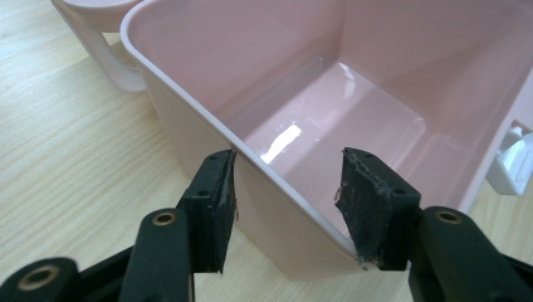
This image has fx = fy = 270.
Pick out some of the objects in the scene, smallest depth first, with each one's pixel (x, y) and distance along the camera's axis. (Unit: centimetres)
white plastic object: [511, 170]; 12.8 cm
pink plastic bin: [433, 89]; 25.4 cm

